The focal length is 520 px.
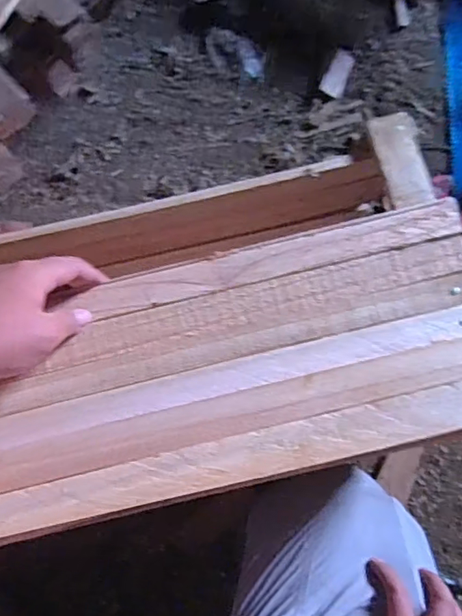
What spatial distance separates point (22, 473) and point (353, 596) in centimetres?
34.6

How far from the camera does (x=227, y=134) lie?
89.1 centimetres

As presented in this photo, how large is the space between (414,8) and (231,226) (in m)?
0.63

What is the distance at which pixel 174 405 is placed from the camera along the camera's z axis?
42.0 cm

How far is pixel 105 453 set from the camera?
400 millimetres

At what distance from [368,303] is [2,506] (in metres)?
0.35

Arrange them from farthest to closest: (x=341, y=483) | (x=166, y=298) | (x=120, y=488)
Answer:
(x=341, y=483)
(x=166, y=298)
(x=120, y=488)

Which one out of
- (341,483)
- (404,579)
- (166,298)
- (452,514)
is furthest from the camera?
(452,514)

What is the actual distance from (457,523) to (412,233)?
50.0cm

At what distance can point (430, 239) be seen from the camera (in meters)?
0.49

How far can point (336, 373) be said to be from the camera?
0.44m

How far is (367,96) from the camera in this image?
0.94m

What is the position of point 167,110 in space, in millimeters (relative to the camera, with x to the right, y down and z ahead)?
(-108, -310, 896)

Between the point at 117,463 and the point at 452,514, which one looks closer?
the point at 117,463

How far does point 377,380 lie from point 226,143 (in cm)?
56.3

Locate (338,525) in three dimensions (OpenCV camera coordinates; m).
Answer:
(0.122, 0.247, 0.572)

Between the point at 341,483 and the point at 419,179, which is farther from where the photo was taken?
the point at 341,483

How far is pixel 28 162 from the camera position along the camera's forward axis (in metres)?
0.83

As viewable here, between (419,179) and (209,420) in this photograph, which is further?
(419,179)

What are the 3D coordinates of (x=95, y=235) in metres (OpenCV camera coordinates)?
(-0.133, -0.068, 0.511)

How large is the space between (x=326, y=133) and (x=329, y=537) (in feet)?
2.06

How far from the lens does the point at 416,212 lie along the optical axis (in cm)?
49.1

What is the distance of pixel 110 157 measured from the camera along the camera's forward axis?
2.825 feet
